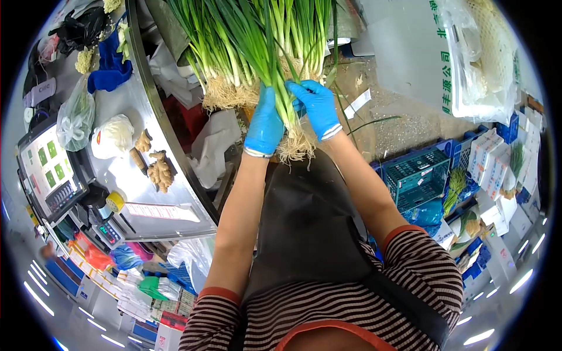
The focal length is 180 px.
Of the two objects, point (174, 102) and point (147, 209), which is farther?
point (174, 102)

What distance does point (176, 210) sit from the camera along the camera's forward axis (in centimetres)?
59.4

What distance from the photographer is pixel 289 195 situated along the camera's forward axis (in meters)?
0.604

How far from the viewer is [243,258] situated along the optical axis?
32.4cm

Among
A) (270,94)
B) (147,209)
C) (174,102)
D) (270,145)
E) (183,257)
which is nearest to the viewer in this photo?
(270,94)

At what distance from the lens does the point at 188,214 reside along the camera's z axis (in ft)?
1.957

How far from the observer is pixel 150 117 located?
1.307ft

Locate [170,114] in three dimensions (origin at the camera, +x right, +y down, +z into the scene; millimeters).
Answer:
(-633, -353, 891)

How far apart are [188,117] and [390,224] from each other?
888mm

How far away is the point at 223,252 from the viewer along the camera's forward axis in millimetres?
318

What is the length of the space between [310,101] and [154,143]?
18.36 inches

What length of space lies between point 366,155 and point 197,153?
4.262ft

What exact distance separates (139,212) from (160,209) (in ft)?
0.513

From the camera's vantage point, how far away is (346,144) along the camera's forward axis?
32.9cm

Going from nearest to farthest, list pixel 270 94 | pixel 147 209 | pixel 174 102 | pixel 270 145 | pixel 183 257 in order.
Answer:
pixel 270 94
pixel 270 145
pixel 147 209
pixel 183 257
pixel 174 102

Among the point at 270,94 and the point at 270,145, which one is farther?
the point at 270,145

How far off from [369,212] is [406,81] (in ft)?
4.410

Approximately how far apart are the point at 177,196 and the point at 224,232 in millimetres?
339

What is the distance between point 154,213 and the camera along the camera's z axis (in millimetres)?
610

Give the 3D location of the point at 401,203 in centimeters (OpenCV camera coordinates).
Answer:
(120.5, 28.9, 143.7)

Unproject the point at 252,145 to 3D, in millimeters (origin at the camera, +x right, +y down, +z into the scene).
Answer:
(-51, -57, 358)

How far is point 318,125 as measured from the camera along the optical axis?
1.097 feet

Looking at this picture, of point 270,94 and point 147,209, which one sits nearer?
point 270,94
